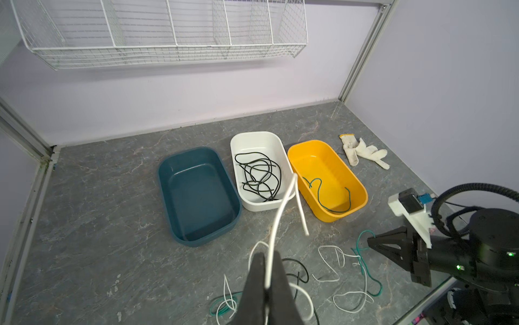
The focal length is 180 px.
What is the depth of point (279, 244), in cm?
46.3
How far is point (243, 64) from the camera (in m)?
0.646
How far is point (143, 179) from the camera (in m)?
0.520
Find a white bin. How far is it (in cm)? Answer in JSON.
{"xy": [262, 141], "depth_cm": 62.8}
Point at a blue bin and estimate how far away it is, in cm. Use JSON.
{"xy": [202, 203], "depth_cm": 49.6}
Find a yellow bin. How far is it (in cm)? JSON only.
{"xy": [314, 159], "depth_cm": 64.7}
